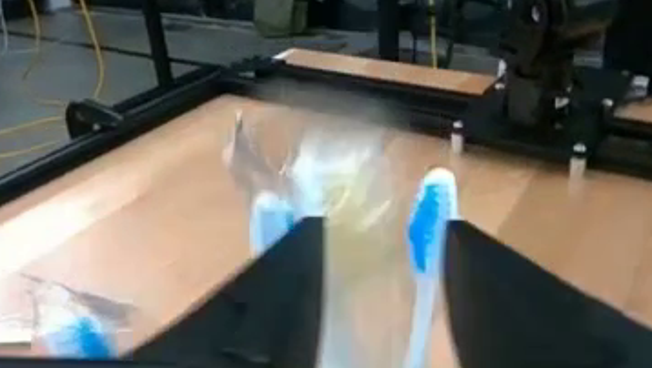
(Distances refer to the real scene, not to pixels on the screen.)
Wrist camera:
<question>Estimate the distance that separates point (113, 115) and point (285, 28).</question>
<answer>around 338.9 cm</answer>
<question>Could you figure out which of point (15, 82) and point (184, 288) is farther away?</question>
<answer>point (15, 82)</answer>
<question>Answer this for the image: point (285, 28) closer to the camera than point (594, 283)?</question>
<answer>no</answer>
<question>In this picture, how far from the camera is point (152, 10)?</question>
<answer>around 303.5 cm</answer>
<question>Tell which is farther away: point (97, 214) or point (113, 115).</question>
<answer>point (113, 115)</answer>
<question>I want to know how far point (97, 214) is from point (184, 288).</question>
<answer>around 14.1 cm</answer>
